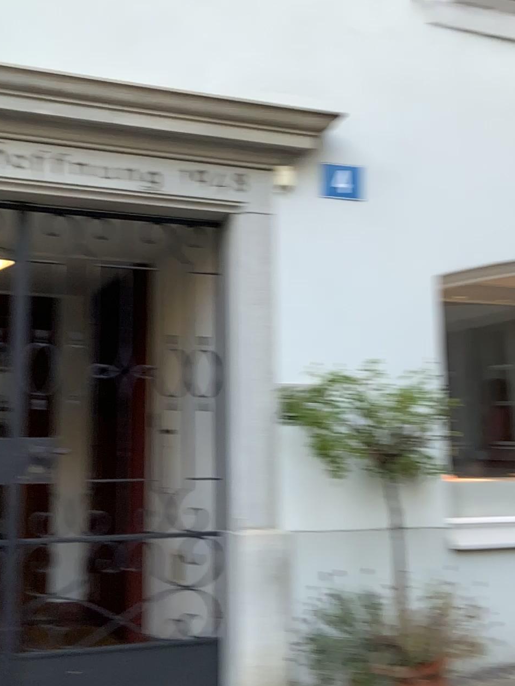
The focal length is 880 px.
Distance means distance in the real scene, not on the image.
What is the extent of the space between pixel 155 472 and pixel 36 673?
1706 mm

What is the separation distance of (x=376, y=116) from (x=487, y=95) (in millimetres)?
615

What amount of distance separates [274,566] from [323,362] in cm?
84

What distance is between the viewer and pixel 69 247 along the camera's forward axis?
171 inches

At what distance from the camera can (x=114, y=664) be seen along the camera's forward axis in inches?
133

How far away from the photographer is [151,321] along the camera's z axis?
4.95 metres

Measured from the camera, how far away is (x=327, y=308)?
12.1ft

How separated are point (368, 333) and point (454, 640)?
1.26 meters

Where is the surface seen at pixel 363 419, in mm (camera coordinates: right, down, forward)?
(398, 284, 3309)

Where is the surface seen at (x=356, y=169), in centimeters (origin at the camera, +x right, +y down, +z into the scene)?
(43, -75, 380)

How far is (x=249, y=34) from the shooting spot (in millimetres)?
3718

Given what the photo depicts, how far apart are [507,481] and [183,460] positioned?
5.65 ft

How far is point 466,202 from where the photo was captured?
4006 mm

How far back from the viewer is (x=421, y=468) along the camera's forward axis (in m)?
3.70

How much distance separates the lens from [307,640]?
11.3ft

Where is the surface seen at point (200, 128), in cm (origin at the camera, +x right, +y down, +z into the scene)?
(-23, -86, 346)

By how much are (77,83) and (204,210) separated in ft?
2.34

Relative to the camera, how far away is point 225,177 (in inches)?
141
